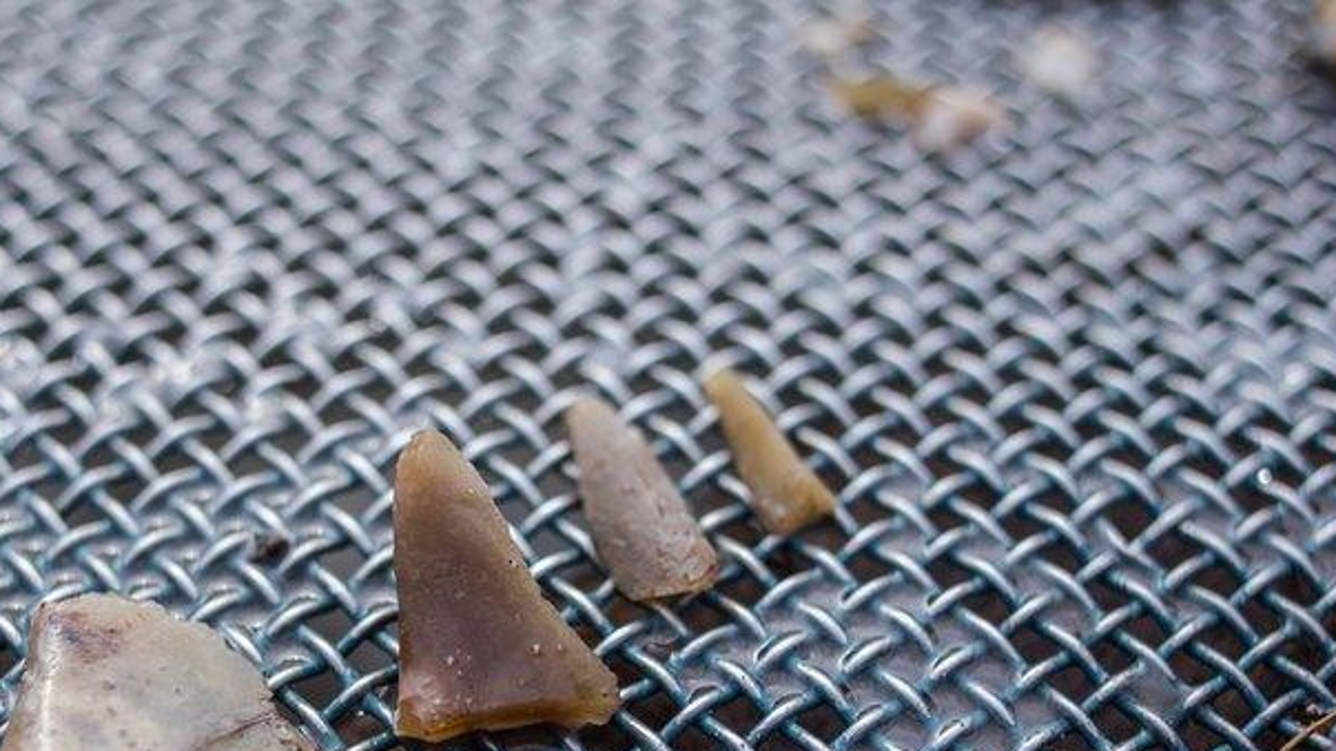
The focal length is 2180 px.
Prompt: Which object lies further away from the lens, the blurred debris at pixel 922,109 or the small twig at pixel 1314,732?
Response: The blurred debris.

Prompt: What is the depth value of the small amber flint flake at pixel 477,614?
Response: 0.14 metres.

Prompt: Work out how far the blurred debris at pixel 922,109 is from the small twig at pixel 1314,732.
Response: 0.08 metres.

